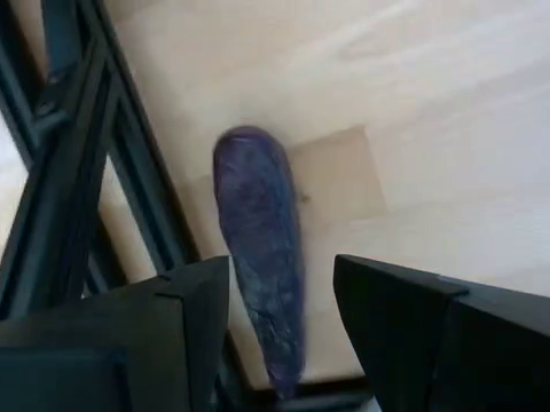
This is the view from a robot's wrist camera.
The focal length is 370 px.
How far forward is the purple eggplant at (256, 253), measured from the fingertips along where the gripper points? 8.1 cm
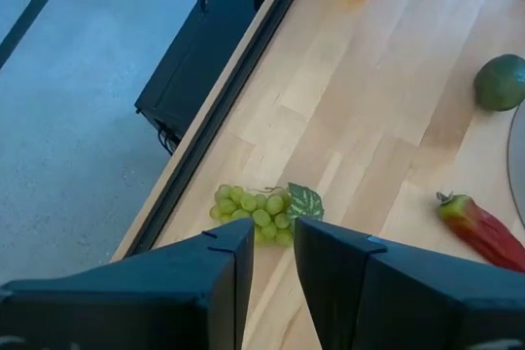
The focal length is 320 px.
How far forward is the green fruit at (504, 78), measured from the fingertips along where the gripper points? 30.5 cm
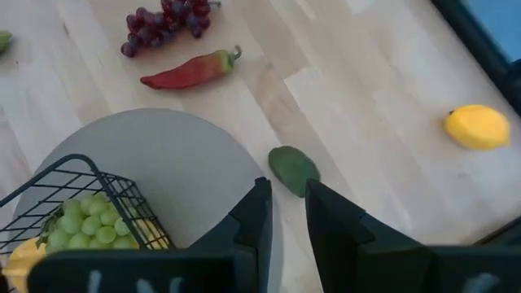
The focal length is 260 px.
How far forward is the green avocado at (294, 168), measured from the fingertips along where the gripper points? 18.7 cm
